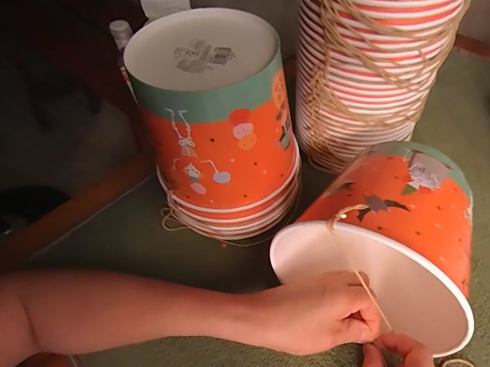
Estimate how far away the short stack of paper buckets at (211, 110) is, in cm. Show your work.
Opposite edges: (189, 9), (259, 235)
Real size ≈ 25.7 cm
Apparent size = √((259 − 189)² + (235 − 9)²) = 237 px
Focal length ≈ 320 px
Distance from the camera = focal length × real size ÷ apparent size = 320 × 25.7 ÷ 237 = 34.7 cm
